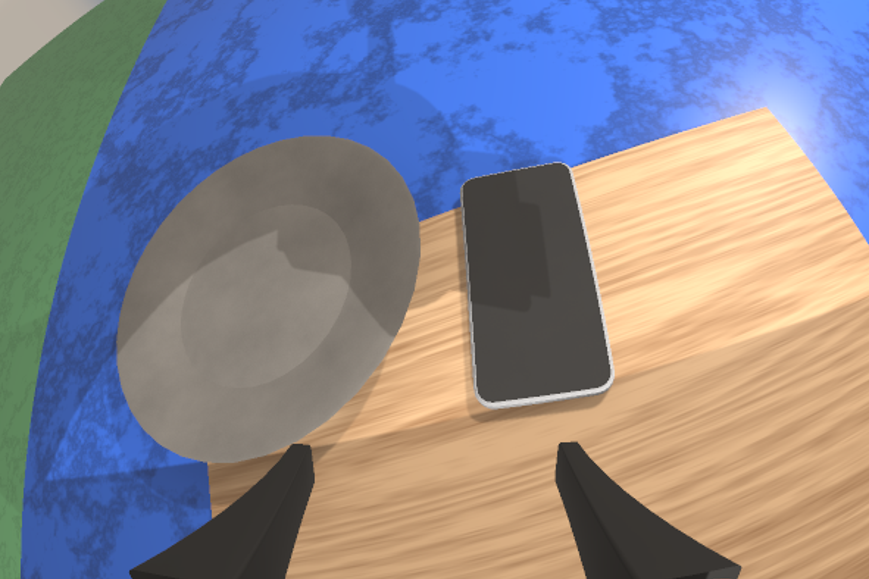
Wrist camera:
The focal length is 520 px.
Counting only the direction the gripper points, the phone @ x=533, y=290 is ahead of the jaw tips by 140 millimeters.
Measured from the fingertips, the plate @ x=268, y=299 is 227 millimeters away.
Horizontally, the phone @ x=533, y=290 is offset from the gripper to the right.
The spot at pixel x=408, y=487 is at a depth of 267 millimeters.
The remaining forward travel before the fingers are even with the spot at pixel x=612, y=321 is 123 millimeters.
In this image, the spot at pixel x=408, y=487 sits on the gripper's left.
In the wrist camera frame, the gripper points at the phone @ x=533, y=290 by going up.
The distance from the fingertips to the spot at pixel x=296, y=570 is 163 millimeters.
